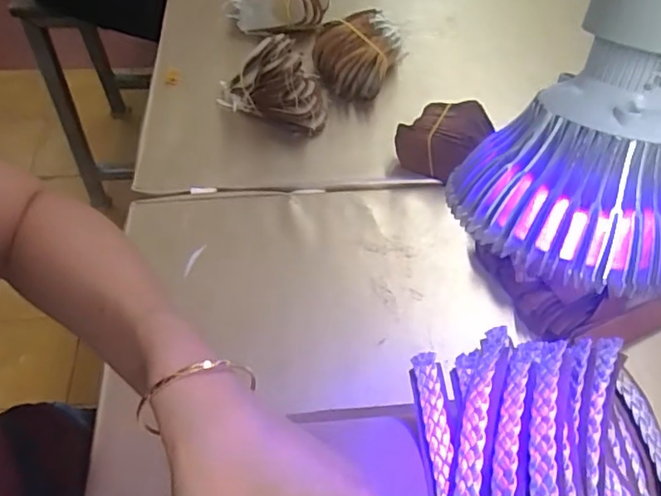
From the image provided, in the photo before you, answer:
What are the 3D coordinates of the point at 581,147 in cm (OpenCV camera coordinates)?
(7.6, -3.0, 16.5)

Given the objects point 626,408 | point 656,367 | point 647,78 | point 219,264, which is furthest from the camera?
point 219,264

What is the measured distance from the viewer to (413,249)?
48.7 centimetres

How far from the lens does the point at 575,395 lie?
270mm

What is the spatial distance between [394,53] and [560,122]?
46.3 centimetres

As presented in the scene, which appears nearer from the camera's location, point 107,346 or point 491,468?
point 491,468

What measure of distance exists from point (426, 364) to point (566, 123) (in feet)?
0.598

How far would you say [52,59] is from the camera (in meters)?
1.138

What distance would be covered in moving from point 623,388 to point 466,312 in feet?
0.538

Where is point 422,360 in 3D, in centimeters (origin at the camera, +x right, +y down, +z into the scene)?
(5.4, 6.5, 31.7)

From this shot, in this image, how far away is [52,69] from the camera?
114.2cm

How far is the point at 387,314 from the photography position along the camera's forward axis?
457 millimetres

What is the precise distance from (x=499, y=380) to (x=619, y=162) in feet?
0.533

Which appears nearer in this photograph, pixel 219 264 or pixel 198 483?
pixel 198 483

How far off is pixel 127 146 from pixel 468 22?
1.133m

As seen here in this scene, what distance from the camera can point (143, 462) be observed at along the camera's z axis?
0.393 m

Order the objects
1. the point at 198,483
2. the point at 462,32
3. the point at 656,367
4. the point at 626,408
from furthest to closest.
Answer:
the point at 462,32, the point at 656,367, the point at 626,408, the point at 198,483

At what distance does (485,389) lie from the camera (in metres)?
0.285

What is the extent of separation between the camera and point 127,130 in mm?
1518

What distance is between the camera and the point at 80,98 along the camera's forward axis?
150.2 centimetres

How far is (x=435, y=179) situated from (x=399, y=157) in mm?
41

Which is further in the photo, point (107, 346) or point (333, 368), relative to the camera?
point (333, 368)

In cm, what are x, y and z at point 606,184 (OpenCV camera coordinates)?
(8.3, -1.9, 16.3)
